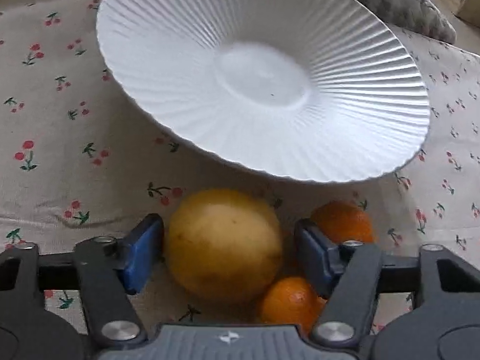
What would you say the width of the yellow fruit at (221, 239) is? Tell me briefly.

Approximately 4.7 centimeters.

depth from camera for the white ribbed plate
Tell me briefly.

Its depth is about 24.4 centimeters.

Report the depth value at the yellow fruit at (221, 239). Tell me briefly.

About 13.1 centimeters.

